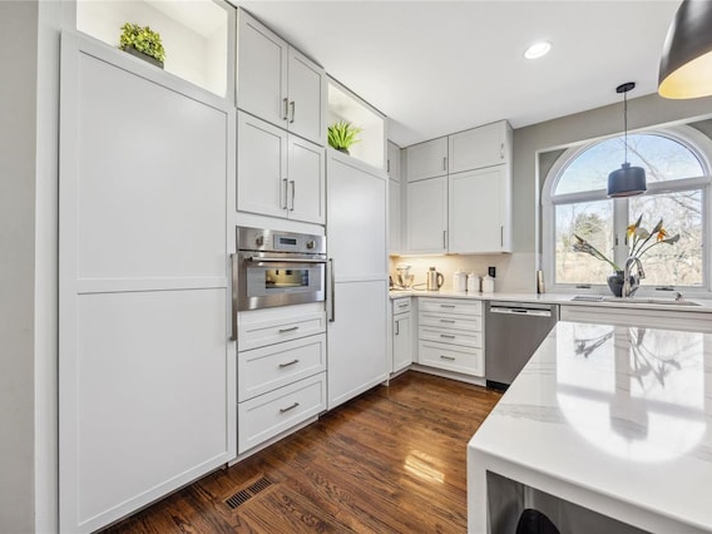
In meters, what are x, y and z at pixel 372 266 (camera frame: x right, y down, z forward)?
(0.14, -0.01, 2.79)

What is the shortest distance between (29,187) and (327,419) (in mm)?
2125

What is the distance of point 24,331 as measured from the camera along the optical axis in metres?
1.07

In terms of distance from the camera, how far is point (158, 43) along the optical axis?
1468 mm

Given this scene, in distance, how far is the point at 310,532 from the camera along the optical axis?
134cm

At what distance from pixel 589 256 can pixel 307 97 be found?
2.99m

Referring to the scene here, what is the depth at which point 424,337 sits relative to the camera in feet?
10.9

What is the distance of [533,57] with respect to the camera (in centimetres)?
223

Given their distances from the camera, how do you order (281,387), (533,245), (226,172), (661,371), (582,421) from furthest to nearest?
(533,245) → (281,387) → (226,172) → (661,371) → (582,421)

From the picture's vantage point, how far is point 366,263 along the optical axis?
272 cm

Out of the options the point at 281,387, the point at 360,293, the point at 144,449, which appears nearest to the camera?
the point at 144,449

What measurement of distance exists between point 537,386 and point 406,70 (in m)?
2.36

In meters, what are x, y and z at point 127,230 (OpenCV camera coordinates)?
(-0.97, -0.16, 1.31)

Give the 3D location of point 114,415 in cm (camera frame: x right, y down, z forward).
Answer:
(-100, 61, 127)

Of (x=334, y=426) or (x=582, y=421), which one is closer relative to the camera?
(x=582, y=421)

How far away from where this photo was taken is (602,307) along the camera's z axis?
2.48m

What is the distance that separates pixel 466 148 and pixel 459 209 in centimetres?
64

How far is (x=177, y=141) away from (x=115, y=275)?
26.8 inches

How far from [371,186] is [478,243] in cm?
133

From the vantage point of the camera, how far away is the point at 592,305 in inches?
98.9

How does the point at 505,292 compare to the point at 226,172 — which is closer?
the point at 226,172

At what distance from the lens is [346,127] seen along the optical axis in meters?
2.55

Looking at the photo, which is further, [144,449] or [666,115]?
[666,115]
